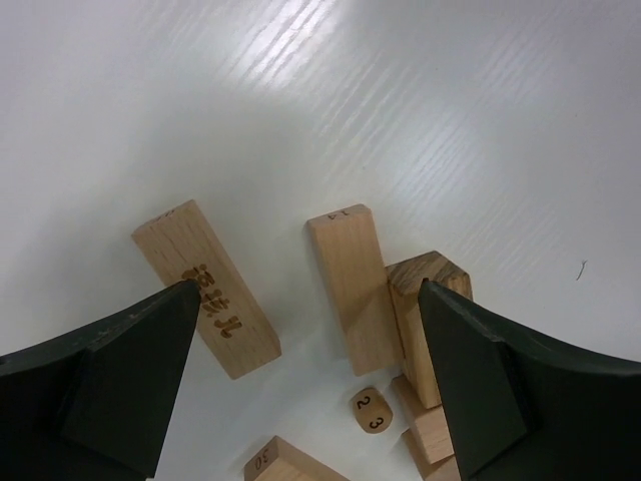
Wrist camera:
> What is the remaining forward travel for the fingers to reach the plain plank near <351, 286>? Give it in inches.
0.4 inches.
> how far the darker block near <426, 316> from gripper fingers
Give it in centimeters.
4.5 centimeters.
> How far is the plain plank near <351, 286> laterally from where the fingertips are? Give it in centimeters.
Right 1.8 centimeters.
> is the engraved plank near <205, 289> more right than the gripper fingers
No.
